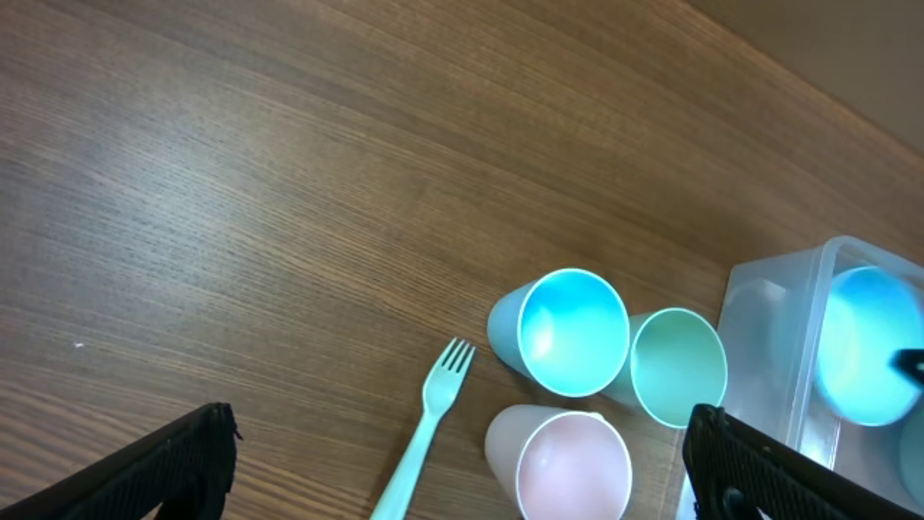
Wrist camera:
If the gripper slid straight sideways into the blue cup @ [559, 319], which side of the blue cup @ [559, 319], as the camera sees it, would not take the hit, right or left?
right
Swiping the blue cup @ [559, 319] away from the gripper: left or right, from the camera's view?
right
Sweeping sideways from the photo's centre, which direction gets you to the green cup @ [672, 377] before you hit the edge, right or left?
right
